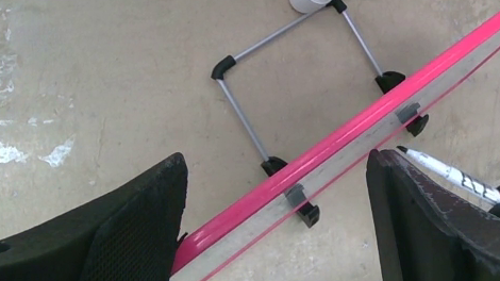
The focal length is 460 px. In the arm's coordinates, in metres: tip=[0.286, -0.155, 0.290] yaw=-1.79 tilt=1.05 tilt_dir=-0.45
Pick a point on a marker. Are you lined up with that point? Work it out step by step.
Marker: at (451, 172)
Going straight down, the gripper lands at: (180, 156)
Error right in the image: about 0.145 m
Error up in the image: about -0.011 m
Image right, in the arm's axes = (cos(yaw), sin(yaw)) = (cos(-1.79), sin(-1.79)) = (-0.217, -0.976)
Image up, in the arm's axes = (-sin(yaw), cos(yaw)) = (0.976, -0.217)
Move = error right * image right + error up * image up = 0.145 * (-0.217, -0.976) + (-0.011) * (0.976, -0.217) = (-0.042, -0.139) m
Goal = tip + move = (0.286, -0.155) + (-0.042, -0.139) = (0.244, -0.294) m
Length of the move = sqrt((-0.042)^2 + (-0.139)^2) = 0.145 m
Lined up (within 0.02 m)? 0.145 >= 0.02, so no
